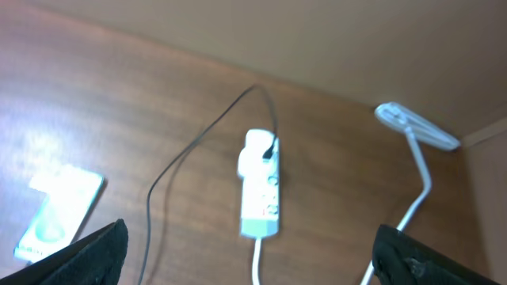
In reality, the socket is 3 in wide.
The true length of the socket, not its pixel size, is 8 in.
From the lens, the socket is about 18 in away.
